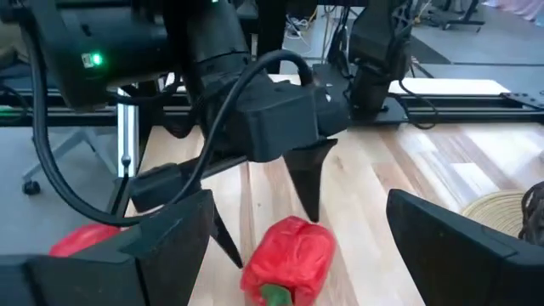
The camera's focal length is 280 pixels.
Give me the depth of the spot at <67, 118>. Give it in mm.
394 mm
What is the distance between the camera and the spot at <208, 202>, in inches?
4.0 in
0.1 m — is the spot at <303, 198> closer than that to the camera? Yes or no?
no
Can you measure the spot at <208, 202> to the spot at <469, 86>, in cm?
69.8 cm
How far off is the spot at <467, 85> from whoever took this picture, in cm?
60.7 cm
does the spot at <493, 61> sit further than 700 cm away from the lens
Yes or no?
no
